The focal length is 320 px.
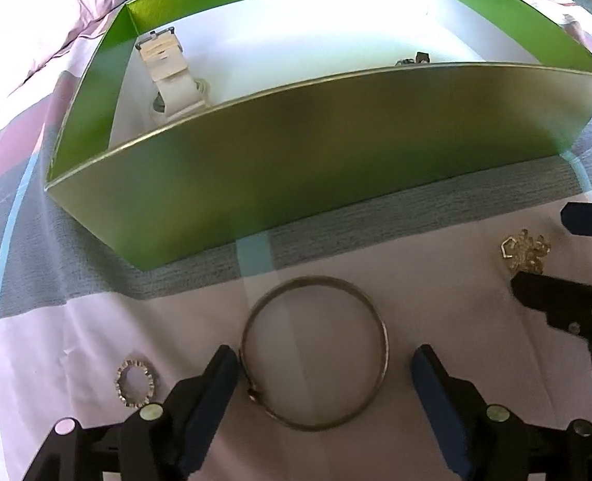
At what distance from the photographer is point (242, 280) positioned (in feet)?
0.441

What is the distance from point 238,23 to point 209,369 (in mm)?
259

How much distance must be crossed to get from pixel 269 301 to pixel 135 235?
6.1cm

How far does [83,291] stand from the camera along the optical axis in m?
0.135

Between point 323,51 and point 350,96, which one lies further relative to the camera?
point 323,51

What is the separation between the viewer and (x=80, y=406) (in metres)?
0.112

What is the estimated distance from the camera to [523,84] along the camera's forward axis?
9.5cm

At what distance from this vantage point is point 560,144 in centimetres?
14.2

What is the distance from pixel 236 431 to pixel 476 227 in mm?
140

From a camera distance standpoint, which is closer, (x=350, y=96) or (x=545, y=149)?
(x=350, y=96)

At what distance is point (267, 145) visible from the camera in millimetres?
100

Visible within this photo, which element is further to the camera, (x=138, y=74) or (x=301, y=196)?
(x=138, y=74)

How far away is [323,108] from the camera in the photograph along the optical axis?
0.301ft

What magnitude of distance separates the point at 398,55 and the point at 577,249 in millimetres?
186

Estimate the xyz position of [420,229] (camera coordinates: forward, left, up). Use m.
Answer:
(0.138, -0.056, 0.006)

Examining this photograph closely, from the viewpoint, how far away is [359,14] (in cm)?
23.6

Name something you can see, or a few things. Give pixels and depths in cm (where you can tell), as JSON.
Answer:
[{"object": "bangle", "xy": [314, 351]}, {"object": "bedsheet", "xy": [63, 313], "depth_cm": 13.5}]

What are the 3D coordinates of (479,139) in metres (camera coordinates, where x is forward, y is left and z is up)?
(0.124, -0.082, 0.049)
